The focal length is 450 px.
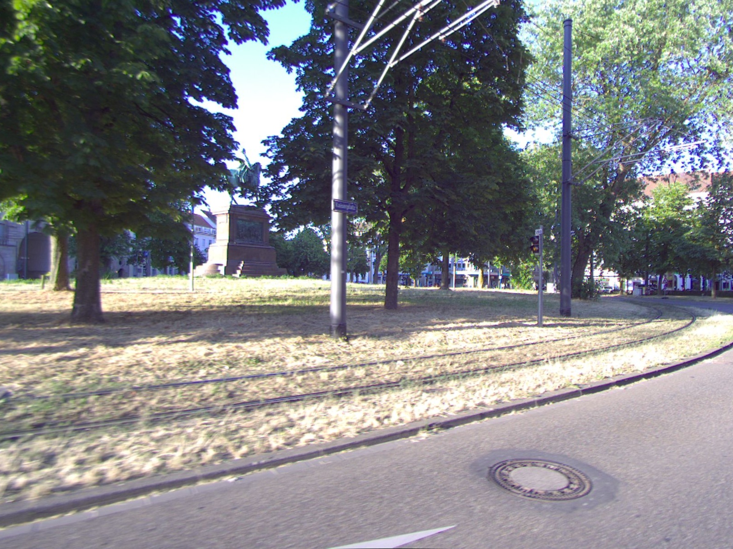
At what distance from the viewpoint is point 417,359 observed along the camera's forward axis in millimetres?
8328

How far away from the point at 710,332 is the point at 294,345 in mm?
12354

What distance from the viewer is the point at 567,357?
868cm

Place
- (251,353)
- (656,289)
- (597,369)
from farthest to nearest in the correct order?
(656,289), (251,353), (597,369)

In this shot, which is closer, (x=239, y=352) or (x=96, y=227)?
(x=239, y=352)

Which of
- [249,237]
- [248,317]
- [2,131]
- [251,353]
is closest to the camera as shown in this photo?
[251,353]

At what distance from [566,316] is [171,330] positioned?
13.2 meters

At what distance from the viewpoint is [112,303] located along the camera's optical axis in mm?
13809

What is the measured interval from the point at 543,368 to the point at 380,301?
11.0 m

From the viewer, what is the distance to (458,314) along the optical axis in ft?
45.3

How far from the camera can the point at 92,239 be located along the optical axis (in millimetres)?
10616

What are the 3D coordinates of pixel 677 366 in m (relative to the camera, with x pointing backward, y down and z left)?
(-8.15, 1.67, -5.87)

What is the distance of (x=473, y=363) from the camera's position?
8.03 m

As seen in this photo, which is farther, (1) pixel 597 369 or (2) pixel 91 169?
(2) pixel 91 169

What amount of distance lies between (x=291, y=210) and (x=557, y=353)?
23.9ft

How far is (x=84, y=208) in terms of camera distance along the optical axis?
10306 mm

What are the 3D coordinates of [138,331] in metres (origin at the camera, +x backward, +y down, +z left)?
(-9.74, 1.13, 4.75)

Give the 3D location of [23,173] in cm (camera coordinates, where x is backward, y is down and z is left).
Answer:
(-869, -178, 627)

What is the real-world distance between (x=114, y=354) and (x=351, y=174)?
713cm

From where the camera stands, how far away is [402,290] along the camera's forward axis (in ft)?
80.8

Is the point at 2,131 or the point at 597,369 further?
the point at 2,131

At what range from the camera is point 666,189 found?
51.0 m

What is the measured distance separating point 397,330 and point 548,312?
8.68 m
